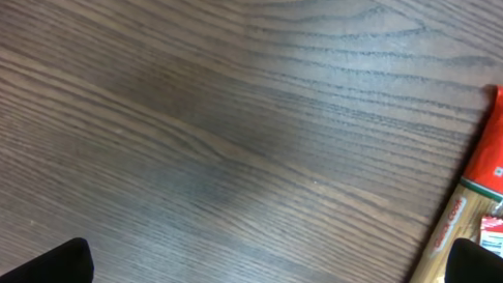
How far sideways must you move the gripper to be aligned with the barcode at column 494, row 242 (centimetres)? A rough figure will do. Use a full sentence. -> Seen from the wrist camera, the barcode at column 494, row 242 is offset from the fingertips by 15 cm right.
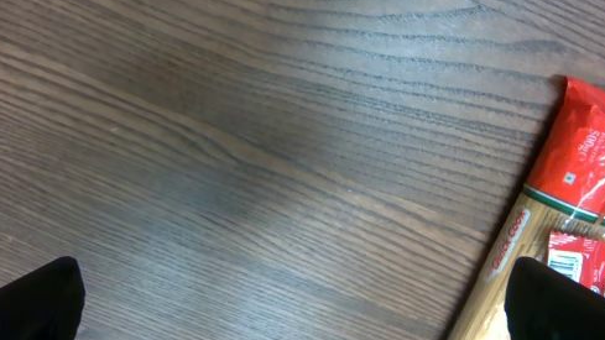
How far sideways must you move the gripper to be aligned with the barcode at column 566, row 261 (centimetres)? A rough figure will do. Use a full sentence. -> Seen from the wrist camera, the barcode at column 566, row 261 is offset from the fingertips by 15 cm right.
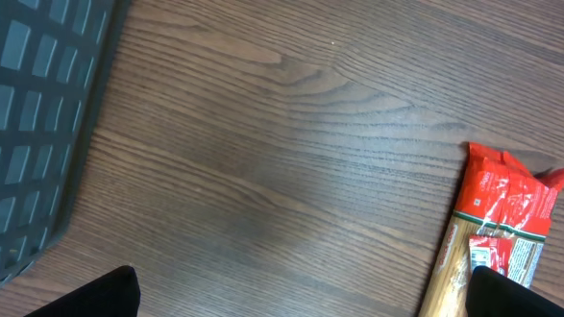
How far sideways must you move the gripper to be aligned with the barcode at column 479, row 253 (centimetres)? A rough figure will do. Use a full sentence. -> Seen from the wrist camera, the barcode at column 479, row 253 is offset from the fingertips by 16 cm right.
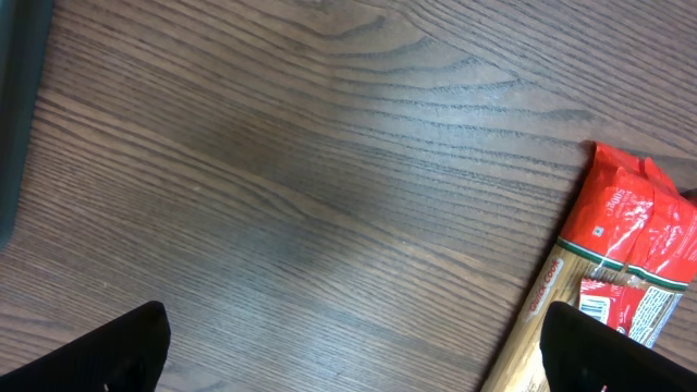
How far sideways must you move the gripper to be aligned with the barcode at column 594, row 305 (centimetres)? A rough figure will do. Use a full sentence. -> Seen from the wrist camera, the barcode at column 594, row 305 is offset from the fingertips by 15 cm right.
